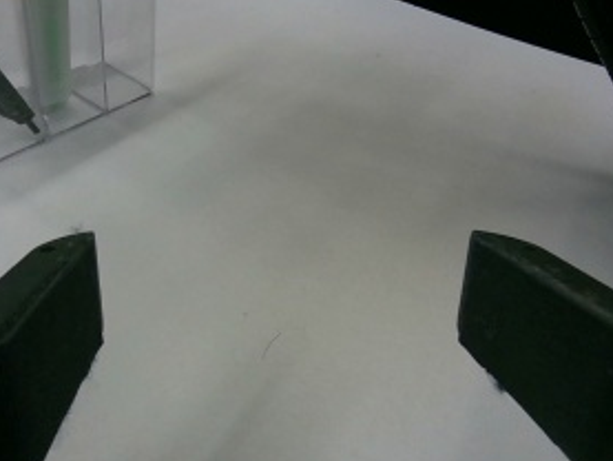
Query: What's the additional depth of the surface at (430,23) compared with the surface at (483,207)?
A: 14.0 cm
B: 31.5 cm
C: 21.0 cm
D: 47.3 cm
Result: C
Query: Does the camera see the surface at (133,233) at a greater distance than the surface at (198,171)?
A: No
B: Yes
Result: A
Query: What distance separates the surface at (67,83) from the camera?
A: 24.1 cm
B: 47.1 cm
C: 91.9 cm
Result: A
